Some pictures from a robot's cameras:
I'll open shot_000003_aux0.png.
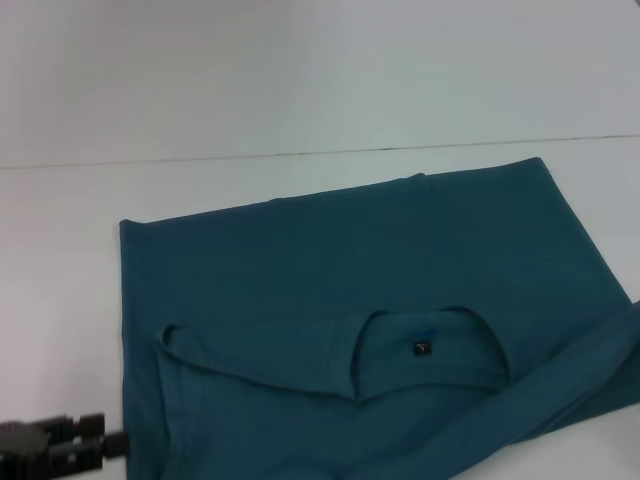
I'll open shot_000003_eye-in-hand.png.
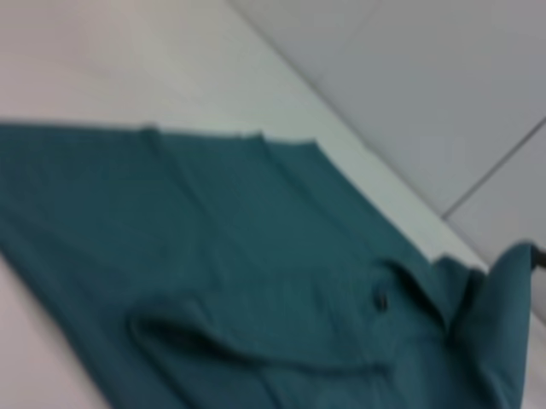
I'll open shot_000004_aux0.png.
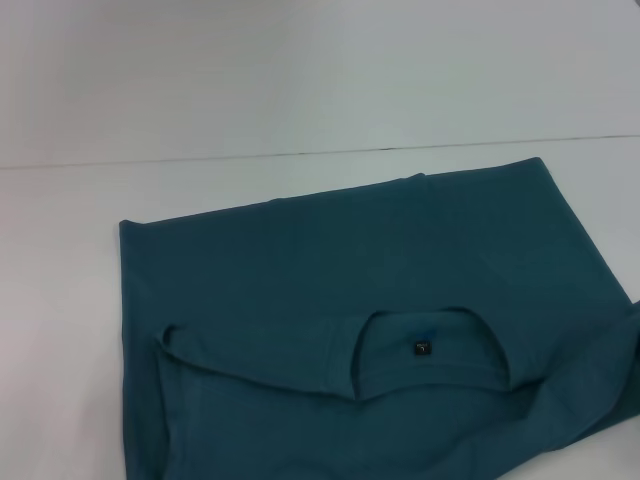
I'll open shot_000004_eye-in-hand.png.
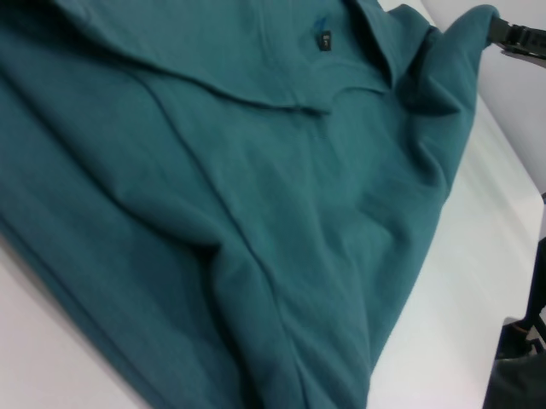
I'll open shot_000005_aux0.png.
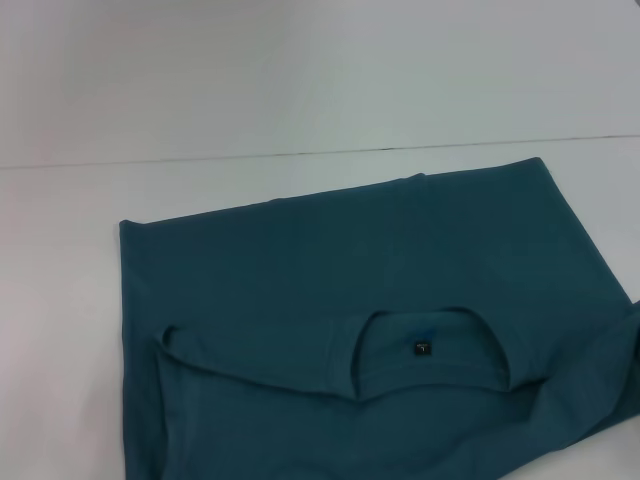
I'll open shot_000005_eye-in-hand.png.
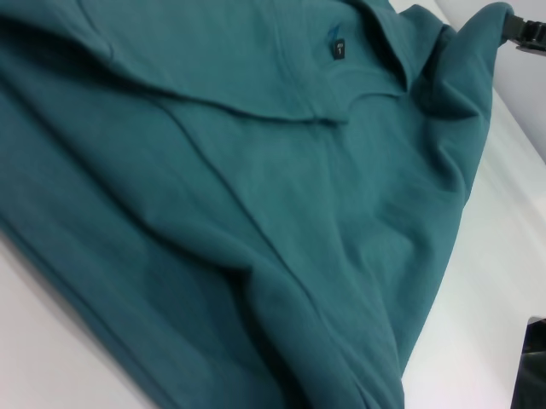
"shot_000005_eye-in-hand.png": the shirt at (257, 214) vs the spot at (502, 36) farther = the spot at (502, 36)
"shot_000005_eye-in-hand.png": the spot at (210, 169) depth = 22.8 cm
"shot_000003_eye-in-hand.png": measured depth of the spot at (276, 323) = 35.1 cm
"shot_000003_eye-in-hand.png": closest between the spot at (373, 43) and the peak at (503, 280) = the peak at (503, 280)
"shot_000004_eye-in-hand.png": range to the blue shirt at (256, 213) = 23.6 cm
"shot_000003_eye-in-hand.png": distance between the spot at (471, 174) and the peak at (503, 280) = 39.1 cm
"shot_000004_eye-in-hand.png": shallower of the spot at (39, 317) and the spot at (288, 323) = the spot at (39, 317)
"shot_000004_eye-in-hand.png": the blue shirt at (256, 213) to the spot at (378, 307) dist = 9.5 cm
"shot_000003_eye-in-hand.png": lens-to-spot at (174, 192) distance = 39.8 cm
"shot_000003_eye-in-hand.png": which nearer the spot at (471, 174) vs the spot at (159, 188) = the spot at (159, 188)
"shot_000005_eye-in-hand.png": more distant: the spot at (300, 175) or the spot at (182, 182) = the spot at (300, 175)
